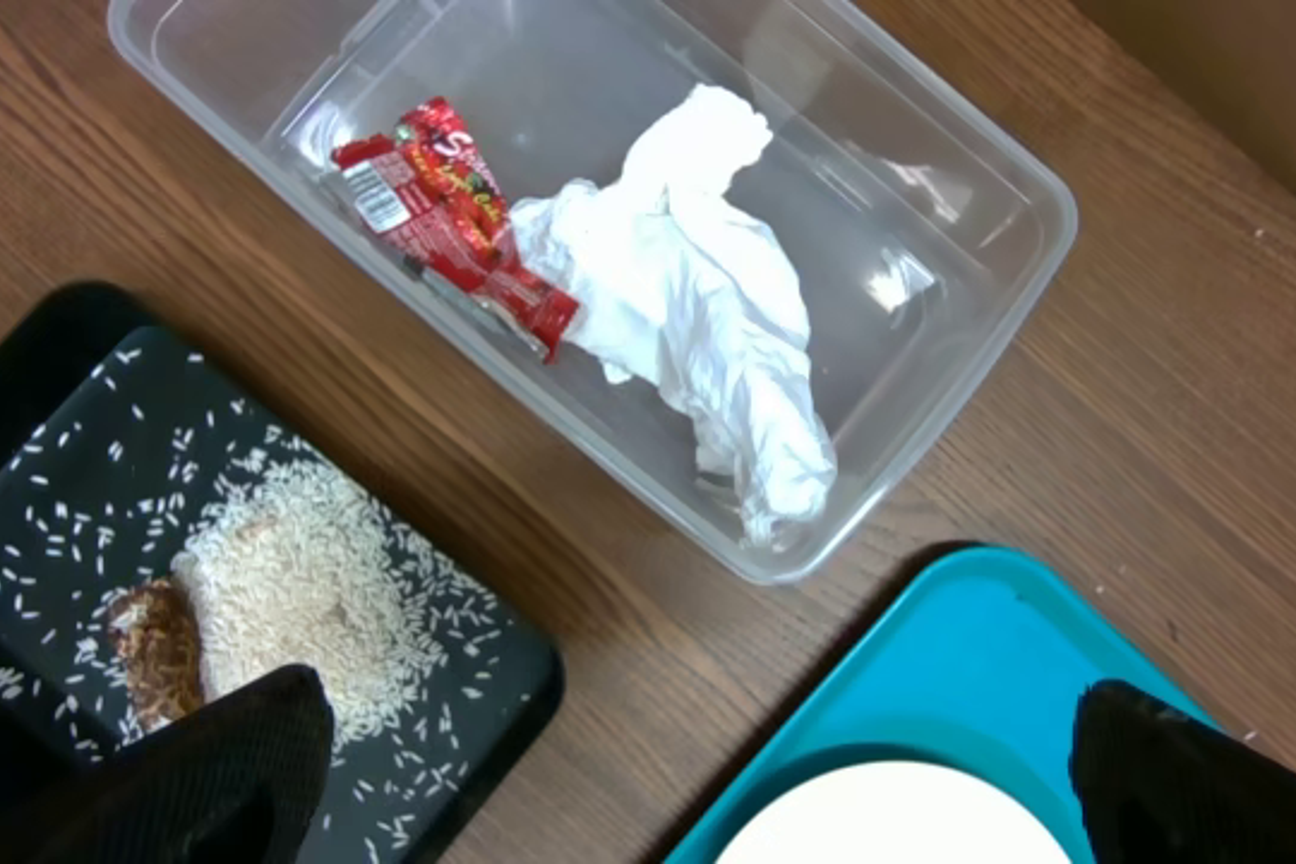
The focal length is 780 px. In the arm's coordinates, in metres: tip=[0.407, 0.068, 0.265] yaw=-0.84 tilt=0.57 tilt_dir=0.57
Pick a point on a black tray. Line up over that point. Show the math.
Black tray: at (56, 433)
Spot straight below the gripper: (644, 570)
Offset right in the image ≈ -0.265 m
Offset up in the image ≈ 0.059 m
Image right, in the arm's axes = (cos(yaw), sin(yaw)) = (cos(-0.84), sin(-0.84)) = (0.667, -0.745)
Image up, in the arm's axes = (-sin(yaw), cos(yaw)) = (0.745, 0.667)
Move = offset right × image right + offset up × image up = -0.265 × (0.667, -0.745) + 0.059 × (0.745, 0.667) = (-0.133, 0.237) m
Goal = tip + move = (0.407, 0.068) + (-0.133, 0.237) = (0.274, 0.305) m
Distance to move = √((-0.133)² + 0.237²) = 0.272 m
Lined up before moving (within 0.02 m)? 0.272 ≥ 0.02, so no
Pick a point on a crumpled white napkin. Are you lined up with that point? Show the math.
Crumpled white napkin: at (704, 313)
Spot straight below the gripper: (644, 570)
Offset right in the image ≈ 0.021 m
Offset up in the image ≈ 0.107 m
Image right, in the arm's axes = (cos(yaw), sin(yaw)) = (cos(-0.84), sin(-0.84)) = (0.667, -0.745)
Image up, in the arm's axes = (-sin(yaw), cos(yaw)) = (0.745, 0.667)
Move = offset right × image right + offset up × image up = 0.021 × (0.667, -0.745) + 0.107 × (0.745, 0.667) = (0.094, 0.056) m
Goal = tip + move = (0.407, 0.068) + (0.094, 0.056) = (0.501, 0.124) m
Distance to move = √(0.094² + 0.056²) = 0.109 m
Lined up (within 0.02 m)? 0.109 ≥ 0.02, so no
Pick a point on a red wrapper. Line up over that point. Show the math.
Red wrapper: at (454, 217)
Spot straight below the gripper: (644, 570)
Offset right in the image ≈ -0.089 m
Offset up in the image ≈ 0.157 m
Image right, in the arm's axes = (cos(yaw), sin(yaw)) = (cos(-0.84), sin(-0.84)) = (0.667, -0.745)
Image up, in the arm's axes = (-sin(yaw), cos(yaw)) = (0.745, 0.667)
Move = offset right × image right + offset up × image up = -0.089 × (0.667, -0.745) + 0.157 × (0.745, 0.667) = (0.058, 0.171) m
Goal = tip + move = (0.407, 0.068) + (0.058, 0.171) = (0.465, 0.239) m
Distance to move = √(0.058² + 0.171²) = 0.181 m
Lined up before moving (within 0.02 m)? 0.181 ≥ 0.02, so no
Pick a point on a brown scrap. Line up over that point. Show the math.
Brown scrap: at (157, 649)
Spot straight below the gripper: (644, 570)
Offset right in the image ≈ -0.204 m
Offset up in the image ≈ -0.032 m
Image right, in the arm's axes = (cos(yaw), sin(yaw)) = (cos(-0.84), sin(-0.84)) = (0.667, -0.745)
Image up, in the arm's axes = (-sin(yaw), cos(yaw)) = (0.745, 0.667)
Move = offset right × image right + offset up × image up = -0.204 × (0.667, -0.745) + (-0.032) × (0.745, 0.667) = (-0.160, 0.131) m
Goal = tip + move = (0.407, 0.068) + (-0.160, 0.131) = (0.247, 0.199) m
Distance to move = √((-0.160)² + 0.131²) = 0.207 m
Lined up before moving (within 0.02 m)? 0.207 ≥ 0.02, so no
